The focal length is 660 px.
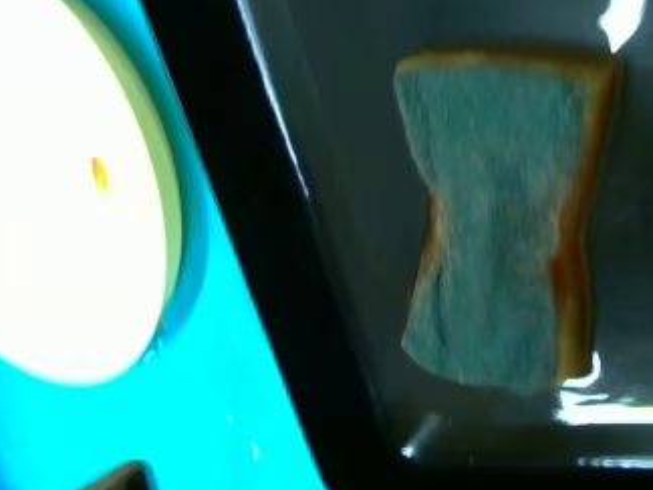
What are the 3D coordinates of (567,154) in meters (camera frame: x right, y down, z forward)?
(0.060, -0.023, 0.157)

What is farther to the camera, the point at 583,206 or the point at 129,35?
the point at 129,35

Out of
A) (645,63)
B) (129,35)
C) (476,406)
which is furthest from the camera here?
(129,35)

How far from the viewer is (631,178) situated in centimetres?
16.8

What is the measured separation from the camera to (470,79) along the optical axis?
0.162 metres

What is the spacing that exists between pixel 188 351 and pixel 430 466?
122 mm

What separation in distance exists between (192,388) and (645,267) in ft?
0.693

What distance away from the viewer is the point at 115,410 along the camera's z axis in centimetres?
35.1

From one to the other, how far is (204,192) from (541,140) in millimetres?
144

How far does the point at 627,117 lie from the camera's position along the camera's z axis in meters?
0.164

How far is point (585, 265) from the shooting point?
0.178 m

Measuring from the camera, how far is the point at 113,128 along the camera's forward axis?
264mm

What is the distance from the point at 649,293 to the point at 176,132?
179mm

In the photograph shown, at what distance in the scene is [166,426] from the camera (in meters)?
0.332

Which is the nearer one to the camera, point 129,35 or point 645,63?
point 645,63

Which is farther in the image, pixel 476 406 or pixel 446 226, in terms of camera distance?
pixel 476 406

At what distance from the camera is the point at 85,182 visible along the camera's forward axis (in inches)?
11.41

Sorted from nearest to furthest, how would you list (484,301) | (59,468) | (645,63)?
1. (645,63)
2. (484,301)
3. (59,468)

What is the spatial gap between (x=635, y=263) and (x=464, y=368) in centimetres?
5.7

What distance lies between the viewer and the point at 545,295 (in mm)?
170

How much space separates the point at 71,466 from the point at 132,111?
242 mm

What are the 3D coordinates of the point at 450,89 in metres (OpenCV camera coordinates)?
(0.032, -0.040, 0.165)

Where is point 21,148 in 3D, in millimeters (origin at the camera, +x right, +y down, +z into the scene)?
(-132, -42, 306)
